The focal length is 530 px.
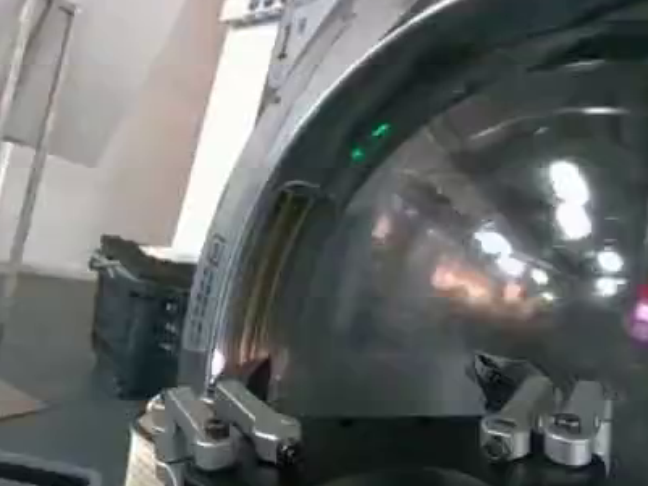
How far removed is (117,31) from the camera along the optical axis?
1.503 m

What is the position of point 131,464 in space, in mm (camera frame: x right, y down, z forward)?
(-340, 392, 947)

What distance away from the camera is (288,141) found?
1.090ft

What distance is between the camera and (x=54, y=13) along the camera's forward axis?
4.356 feet

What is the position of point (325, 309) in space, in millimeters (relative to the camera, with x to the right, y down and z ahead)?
(2, 49, 392)

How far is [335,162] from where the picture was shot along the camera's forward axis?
1.150 ft

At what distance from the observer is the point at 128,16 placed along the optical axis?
1511 millimetres

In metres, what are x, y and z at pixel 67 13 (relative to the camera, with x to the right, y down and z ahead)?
(-0.651, -0.582, 1.355)

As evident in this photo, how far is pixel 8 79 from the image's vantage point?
1282 mm

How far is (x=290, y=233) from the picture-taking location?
1.193 ft

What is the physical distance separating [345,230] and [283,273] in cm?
5.4

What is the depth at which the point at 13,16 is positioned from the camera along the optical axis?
4.092 feet

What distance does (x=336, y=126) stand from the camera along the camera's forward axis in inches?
13.13
